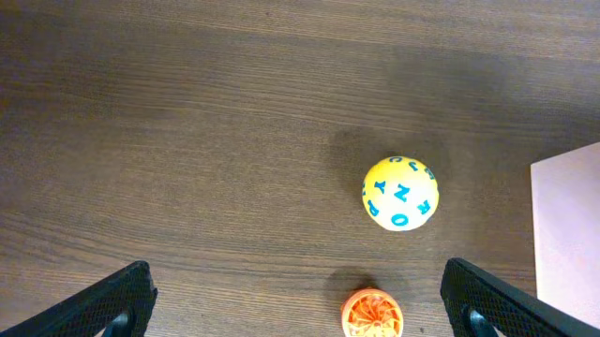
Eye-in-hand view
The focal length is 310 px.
Along the viewing direction, how far away is the spot at pixel <261, 104>?
Approx. 33.1 centimeters.
Please report the distance between the lens and the spot at pixel <284, 73>.
Approx. 34.0 centimeters.
distance camera the spot at pixel <405, 298>
Approx. 28.6 centimeters.
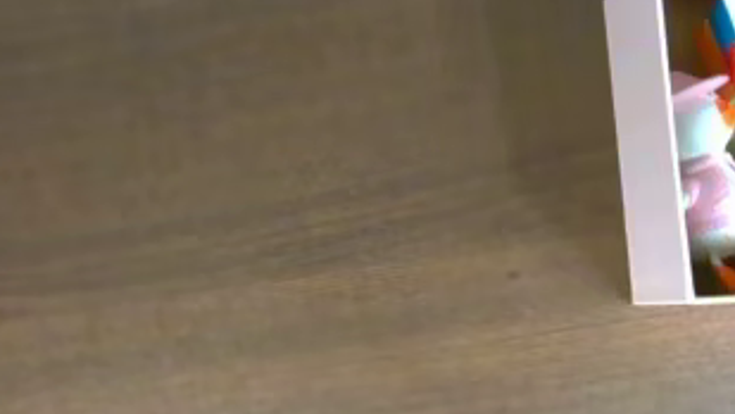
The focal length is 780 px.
Along the viewing direction, how far away is the spot at pixel <729, 215>?
Approx. 39.6 centimeters.
Please report the distance between the lens and the spot at pixel <431, 160>.
Approx. 46.7 centimeters.
distance camera the spot at pixel <486, 170>
Approx. 46.3 centimeters.
